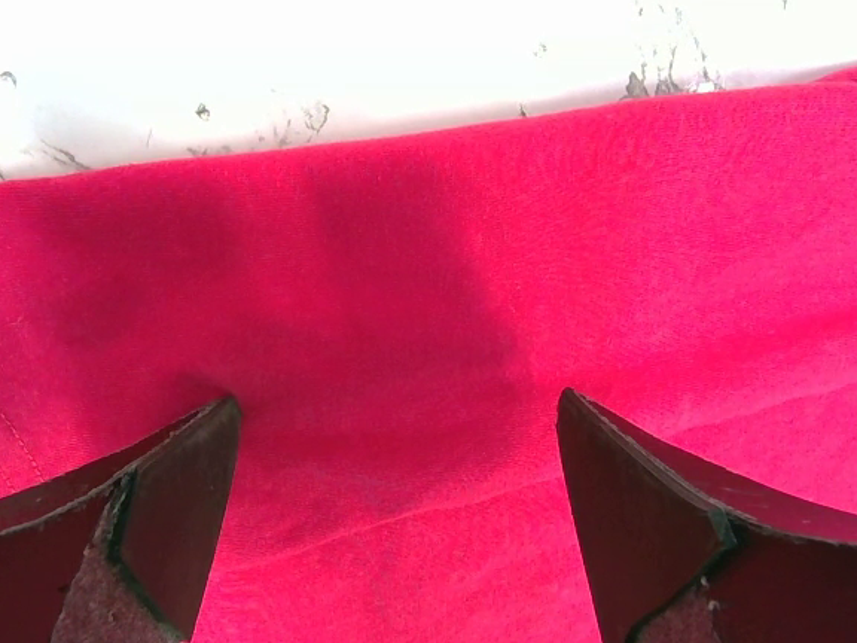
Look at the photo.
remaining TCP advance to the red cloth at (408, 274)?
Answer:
Roughly 1.9 cm
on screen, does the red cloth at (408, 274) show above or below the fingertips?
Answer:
Above
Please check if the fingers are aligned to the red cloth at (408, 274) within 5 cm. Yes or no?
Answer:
Yes
